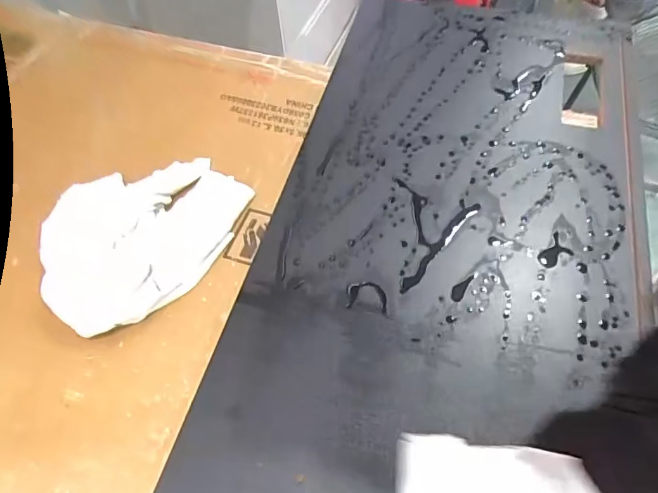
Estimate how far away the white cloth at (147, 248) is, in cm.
47.7
